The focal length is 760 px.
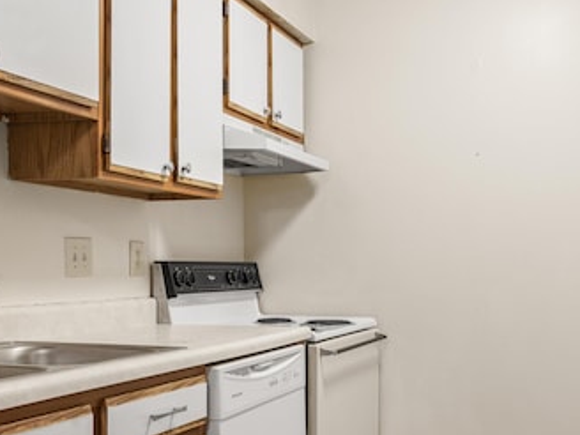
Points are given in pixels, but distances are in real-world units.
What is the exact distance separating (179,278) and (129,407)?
124 cm

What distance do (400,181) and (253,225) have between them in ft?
2.42

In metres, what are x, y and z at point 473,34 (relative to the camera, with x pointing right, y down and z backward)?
(0.80, -0.80, -3.31)

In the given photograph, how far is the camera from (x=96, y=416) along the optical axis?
5.29ft

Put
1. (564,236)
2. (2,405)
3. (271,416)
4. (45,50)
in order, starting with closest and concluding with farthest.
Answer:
(2,405) < (45,50) < (271,416) < (564,236)

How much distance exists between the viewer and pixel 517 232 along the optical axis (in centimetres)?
318

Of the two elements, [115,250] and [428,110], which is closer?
[115,250]

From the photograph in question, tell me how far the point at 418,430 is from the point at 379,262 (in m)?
0.76

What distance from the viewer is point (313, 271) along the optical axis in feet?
11.5

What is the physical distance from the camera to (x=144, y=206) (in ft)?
9.49

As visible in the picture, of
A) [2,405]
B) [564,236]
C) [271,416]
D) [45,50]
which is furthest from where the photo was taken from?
[564,236]

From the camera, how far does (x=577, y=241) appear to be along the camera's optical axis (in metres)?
3.07

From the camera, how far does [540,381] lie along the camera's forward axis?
10.2ft

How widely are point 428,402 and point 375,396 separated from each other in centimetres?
24

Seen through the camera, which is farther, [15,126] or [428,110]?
[428,110]

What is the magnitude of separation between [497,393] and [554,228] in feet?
2.43

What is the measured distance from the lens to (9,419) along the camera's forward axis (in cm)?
140

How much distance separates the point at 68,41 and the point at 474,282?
1946mm

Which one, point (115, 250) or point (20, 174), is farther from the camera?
point (115, 250)

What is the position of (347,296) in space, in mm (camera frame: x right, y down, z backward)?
(263, 358, -3452)

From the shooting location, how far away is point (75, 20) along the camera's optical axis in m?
2.06

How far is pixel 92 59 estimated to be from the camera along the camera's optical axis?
2.13 m

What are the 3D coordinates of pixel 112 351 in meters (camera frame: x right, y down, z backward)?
(-0.47, 0.36, -2.08)
